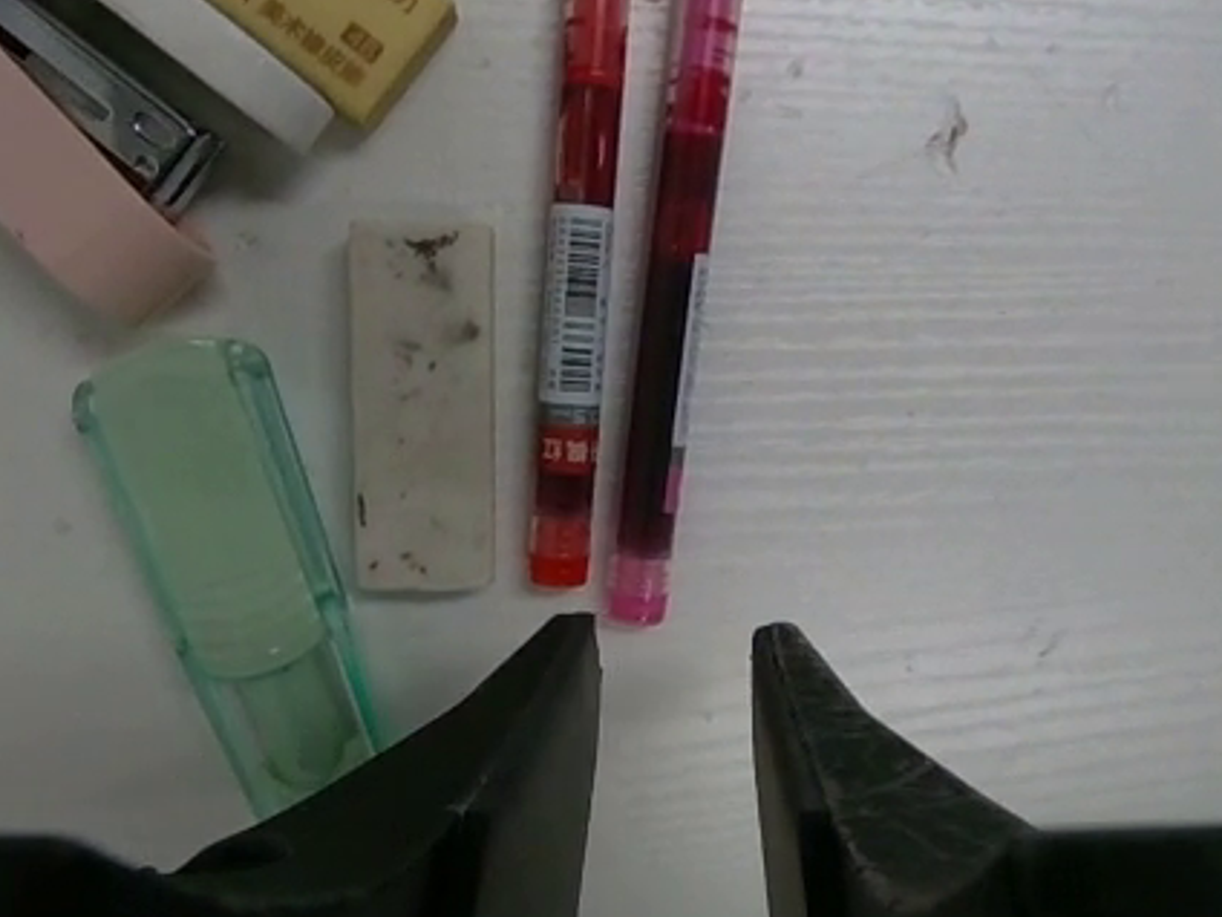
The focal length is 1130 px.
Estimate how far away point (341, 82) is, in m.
0.155
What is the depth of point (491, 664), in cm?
18.2
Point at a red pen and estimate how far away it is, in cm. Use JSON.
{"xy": [577, 211], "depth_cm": 16.7}
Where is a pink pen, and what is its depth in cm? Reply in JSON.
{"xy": [684, 240], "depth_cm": 17.2}
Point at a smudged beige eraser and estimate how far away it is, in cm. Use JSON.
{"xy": [422, 405], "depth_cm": 16.4}
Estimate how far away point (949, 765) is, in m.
0.198
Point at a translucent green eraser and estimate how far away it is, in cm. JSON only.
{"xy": [249, 557], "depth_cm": 16.3}
